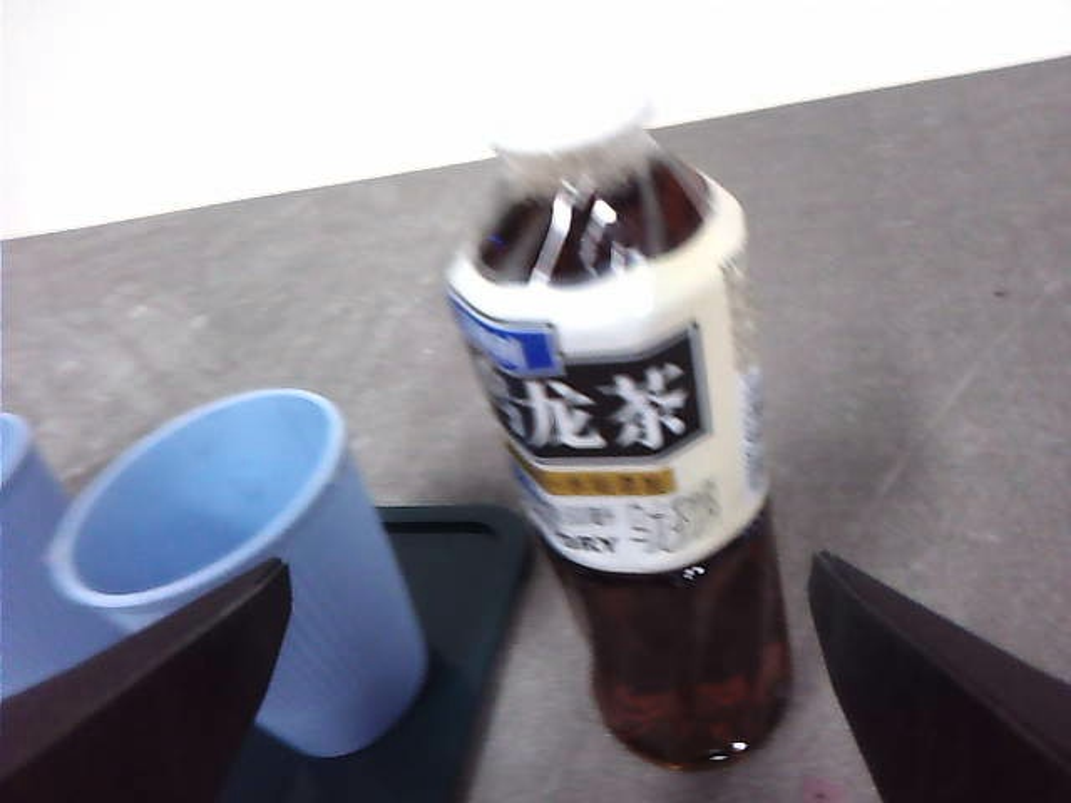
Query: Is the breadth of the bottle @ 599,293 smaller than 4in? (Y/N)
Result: Y
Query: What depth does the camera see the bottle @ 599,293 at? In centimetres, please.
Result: 12.1
